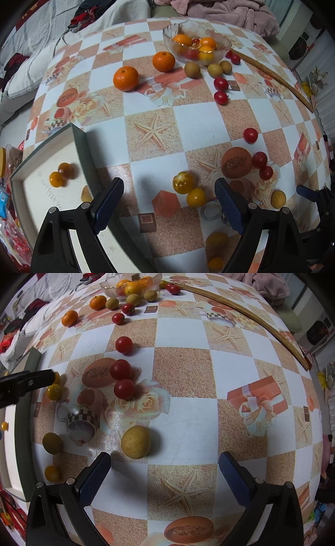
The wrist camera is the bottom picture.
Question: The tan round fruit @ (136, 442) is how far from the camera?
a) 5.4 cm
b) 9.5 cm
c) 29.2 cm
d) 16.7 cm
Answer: b

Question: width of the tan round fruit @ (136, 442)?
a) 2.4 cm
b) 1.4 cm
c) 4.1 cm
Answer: a

